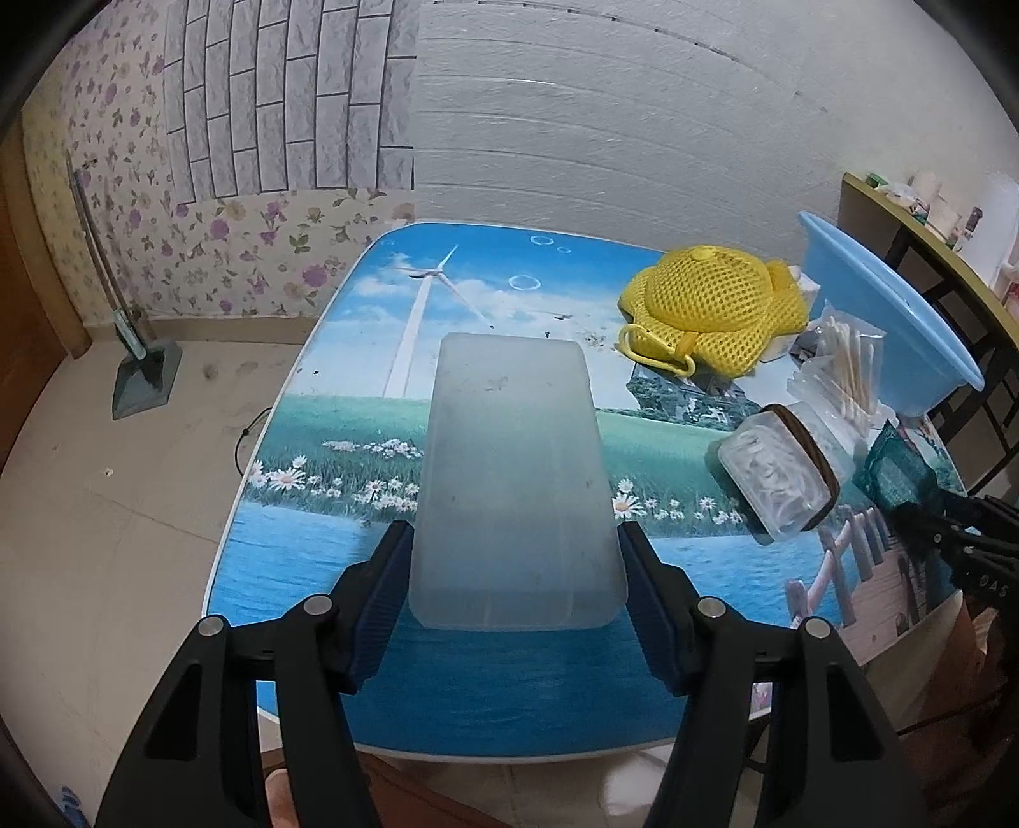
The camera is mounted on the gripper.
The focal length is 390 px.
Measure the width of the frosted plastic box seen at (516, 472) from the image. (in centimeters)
6.0cm
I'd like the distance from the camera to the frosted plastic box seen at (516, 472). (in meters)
0.122m
